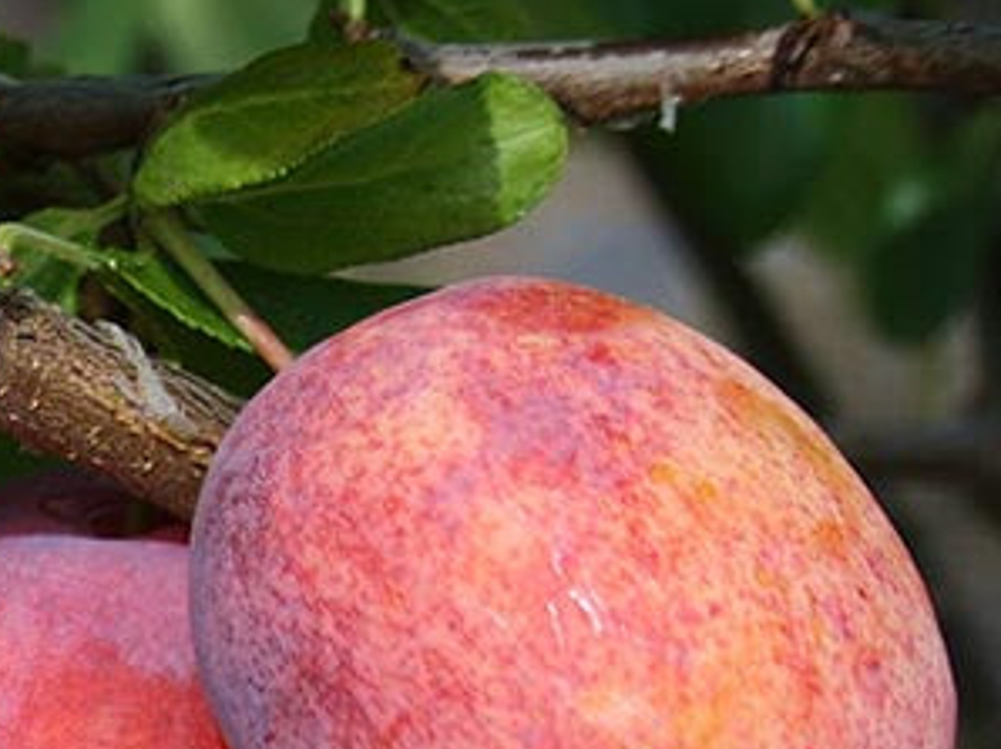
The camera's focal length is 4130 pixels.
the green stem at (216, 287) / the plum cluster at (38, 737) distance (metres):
0.03
